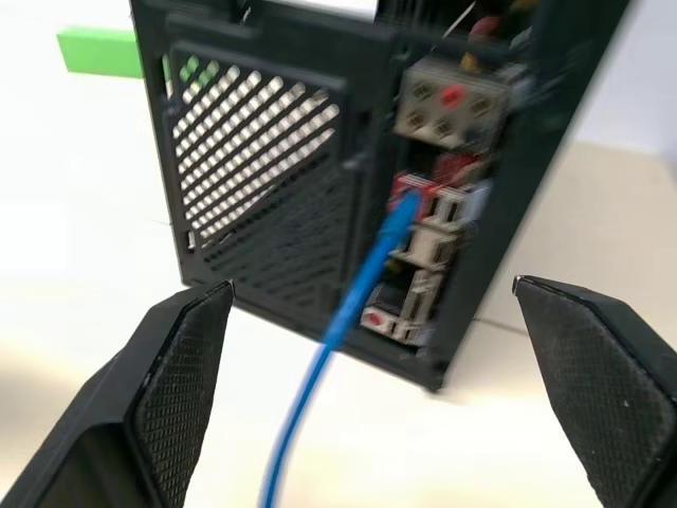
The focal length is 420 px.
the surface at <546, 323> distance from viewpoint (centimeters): 9.0
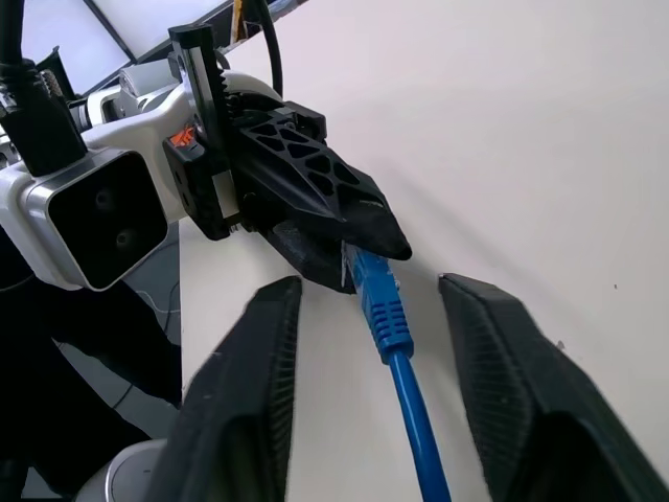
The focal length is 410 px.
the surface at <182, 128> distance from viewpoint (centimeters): 17.2
